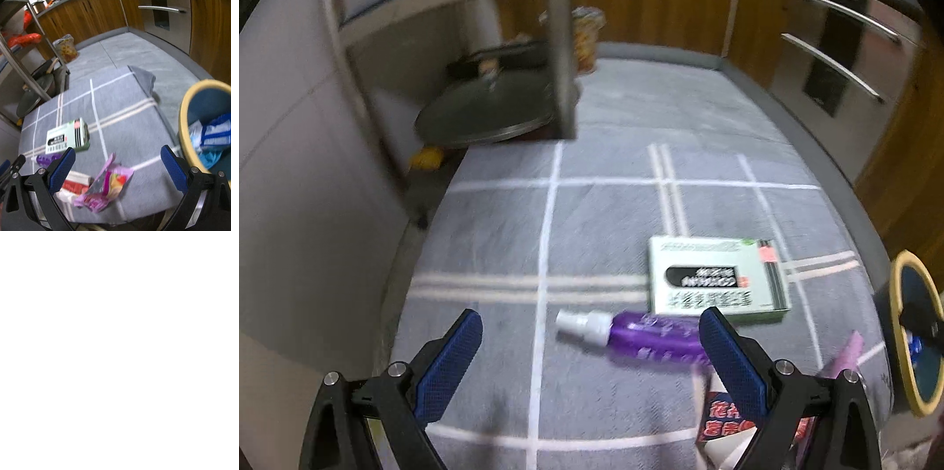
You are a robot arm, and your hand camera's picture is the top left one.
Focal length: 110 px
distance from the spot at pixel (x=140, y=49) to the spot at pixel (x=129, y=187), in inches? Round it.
39 in

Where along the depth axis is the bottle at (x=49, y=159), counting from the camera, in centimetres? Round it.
21 cm

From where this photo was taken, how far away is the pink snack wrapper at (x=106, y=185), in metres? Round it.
0.14 m

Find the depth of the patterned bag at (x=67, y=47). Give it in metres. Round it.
0.92 m

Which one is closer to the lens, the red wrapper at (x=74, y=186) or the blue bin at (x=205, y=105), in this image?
the red wrapper

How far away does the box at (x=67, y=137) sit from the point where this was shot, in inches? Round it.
9 in

